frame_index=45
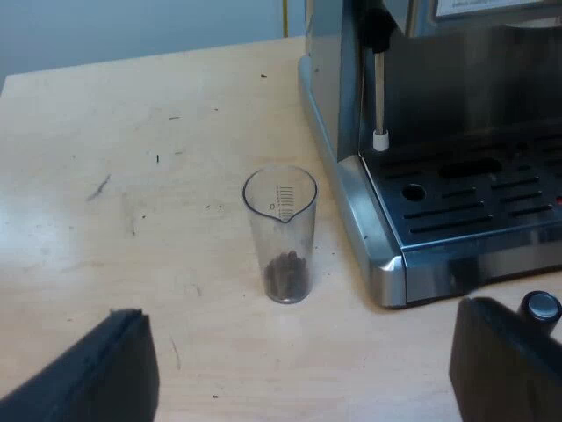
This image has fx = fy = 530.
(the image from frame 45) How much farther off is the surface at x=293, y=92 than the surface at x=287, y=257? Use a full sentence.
Taking the surface at x=287, y=257 as the reference, the surface at x=293, y=92 is farther away by 24.1 centimeters.

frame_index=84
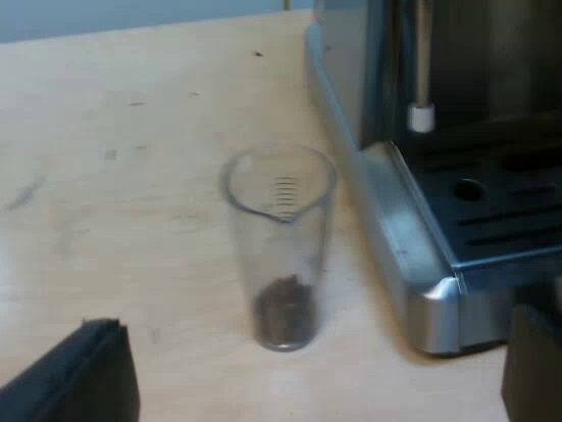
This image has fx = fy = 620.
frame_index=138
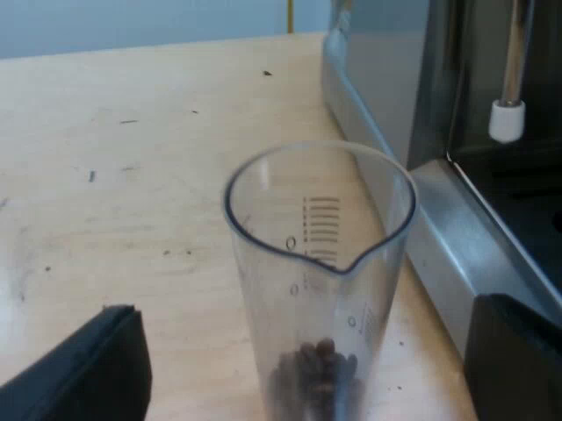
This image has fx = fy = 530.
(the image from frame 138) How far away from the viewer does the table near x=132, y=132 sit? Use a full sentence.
The camera is separated from the table near x=132, y=132 by 38.6 centimeters.

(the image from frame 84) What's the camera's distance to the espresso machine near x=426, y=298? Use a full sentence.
The scene depth at the espresso machine near x=426, y=298 is 30.7 centimeters.

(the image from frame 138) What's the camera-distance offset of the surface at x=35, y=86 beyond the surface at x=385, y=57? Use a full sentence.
The additional distance from the camera to the surface at x=35, y=86, beyond the surface at x=385, y=57, is 17.3 centimeters.

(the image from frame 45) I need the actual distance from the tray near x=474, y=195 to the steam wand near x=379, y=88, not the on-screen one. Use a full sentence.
The tray near x=474, y=195 and the steam wand near x=379, y=88 sit about 11.8 centimeters from each other.

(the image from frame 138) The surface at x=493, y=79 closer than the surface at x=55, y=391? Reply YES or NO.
NO

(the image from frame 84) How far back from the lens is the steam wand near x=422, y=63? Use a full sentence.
The z-distance from the camera to the steam wand near x=422, y=63 is 33.4 centimeters.

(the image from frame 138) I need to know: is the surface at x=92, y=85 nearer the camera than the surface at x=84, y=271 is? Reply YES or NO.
NO

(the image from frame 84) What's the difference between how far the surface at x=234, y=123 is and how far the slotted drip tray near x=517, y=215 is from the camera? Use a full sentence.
Compared with the slotted drip tray near x=517, y=215, the surface at x=234, y=123 is farther from the lens by 17.1 centimeters.

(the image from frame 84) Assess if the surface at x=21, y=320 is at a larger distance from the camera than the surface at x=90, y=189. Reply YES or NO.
NO

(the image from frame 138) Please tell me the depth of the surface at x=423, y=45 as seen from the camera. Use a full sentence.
The image puts the surface at x=423, y=45 at a depth of 22.5 centimeters.

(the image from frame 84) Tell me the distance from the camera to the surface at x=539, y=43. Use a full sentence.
The surface at x=539, y=43 is at a depth of 36.6 centimeters.

